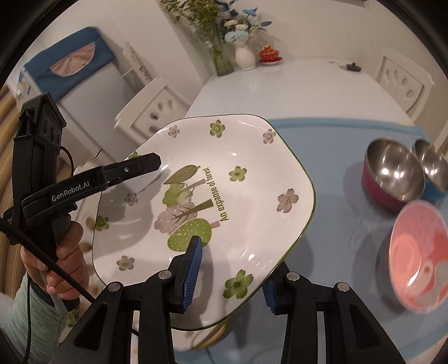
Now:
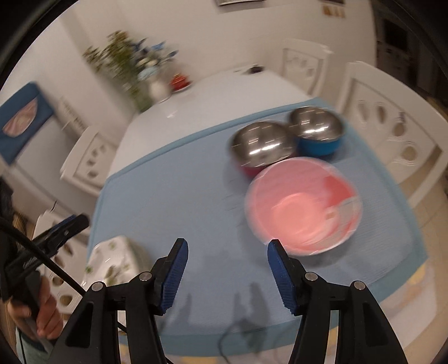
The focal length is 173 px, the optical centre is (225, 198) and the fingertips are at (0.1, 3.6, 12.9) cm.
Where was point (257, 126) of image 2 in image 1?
[392, 145]
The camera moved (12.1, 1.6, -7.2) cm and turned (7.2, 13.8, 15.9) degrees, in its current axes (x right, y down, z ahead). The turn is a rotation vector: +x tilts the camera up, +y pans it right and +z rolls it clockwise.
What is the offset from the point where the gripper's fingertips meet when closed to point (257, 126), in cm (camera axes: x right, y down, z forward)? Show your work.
In image 1: (392, 145)
Lens distortion: too large to triangulate
Estimated depth ≈ 31.5 cm
Right of the camera ≈ 6.2 cm
Down from the camera ≈ -14.2 cm
From the fingertips = (right, down, depth) - fingertips = (6.2, -14.2, 31.5) - (0.1, 3.6, 12.9) = (6.1, -17.8, 18.6) cm
If I closed now, would that point be between the fingertips? no
